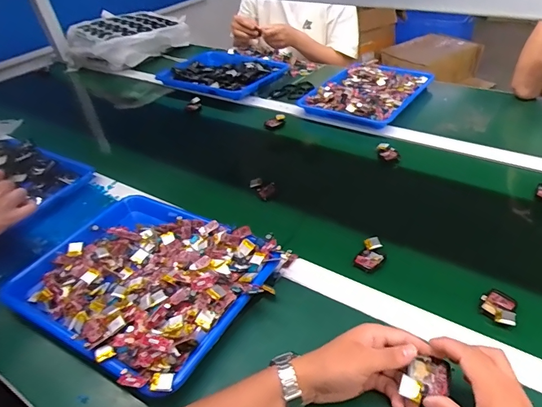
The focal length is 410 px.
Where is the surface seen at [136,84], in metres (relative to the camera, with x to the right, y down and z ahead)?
(-0.434, -0.389, 1.390)

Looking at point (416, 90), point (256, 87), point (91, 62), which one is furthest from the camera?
point (91, 62)

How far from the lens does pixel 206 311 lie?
50.7 centimetres

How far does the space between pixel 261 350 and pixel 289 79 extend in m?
0.80

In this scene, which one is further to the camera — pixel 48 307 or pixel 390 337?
pixel 48 307

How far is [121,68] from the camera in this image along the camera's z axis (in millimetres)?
1334

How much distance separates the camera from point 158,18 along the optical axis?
141.9cm

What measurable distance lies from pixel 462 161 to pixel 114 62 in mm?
1104

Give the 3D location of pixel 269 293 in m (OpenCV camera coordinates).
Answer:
(-0.001, 0.122, 0.550)

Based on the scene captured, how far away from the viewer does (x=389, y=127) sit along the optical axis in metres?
0.85

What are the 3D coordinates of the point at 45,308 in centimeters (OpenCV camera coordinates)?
(-29.9, 14.1, 58.5)

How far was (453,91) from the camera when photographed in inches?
38.64

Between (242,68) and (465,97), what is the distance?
0.59 meters

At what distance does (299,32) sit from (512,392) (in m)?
1.09

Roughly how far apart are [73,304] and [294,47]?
94.8cm

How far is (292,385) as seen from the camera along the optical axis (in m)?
0.40

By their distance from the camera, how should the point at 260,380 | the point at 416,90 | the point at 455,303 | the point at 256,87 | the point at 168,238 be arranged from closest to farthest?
the point at 260,380 → the point at 455,303 → the point at 168,238 → the point at 416,90 → the point at 256,87

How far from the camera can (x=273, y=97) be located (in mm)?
1058

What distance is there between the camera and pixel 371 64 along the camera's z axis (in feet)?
3.51

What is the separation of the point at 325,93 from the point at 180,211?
47.0cm

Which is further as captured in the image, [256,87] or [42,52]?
[42,52]

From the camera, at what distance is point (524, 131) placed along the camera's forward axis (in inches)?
34.83
